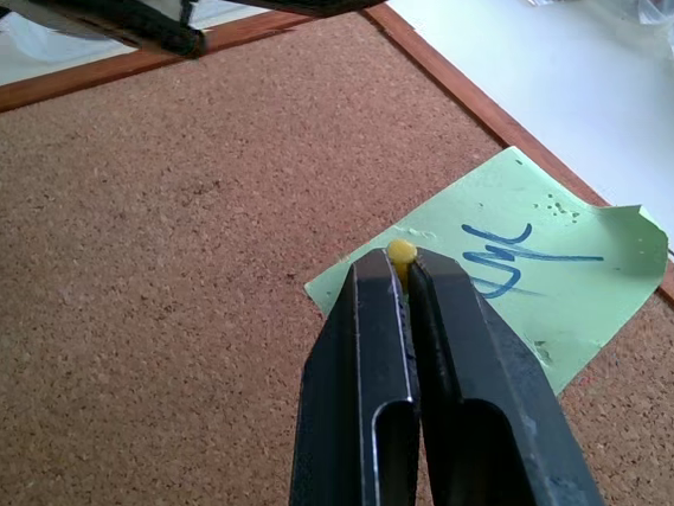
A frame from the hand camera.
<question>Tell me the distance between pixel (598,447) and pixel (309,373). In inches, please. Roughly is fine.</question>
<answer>6</answer>
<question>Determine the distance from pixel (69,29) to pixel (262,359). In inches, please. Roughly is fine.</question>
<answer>5</answer>
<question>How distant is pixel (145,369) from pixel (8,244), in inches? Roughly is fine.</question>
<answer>3</answer>
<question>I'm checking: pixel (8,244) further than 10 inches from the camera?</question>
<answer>No.</answer>
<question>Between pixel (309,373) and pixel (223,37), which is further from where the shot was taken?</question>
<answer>pixel (223,37)</answer>
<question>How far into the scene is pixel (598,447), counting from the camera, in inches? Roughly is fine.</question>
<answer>7</answer>
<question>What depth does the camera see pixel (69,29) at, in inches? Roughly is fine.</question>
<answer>5</answer>
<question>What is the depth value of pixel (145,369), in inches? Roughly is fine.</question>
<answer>7</answer>
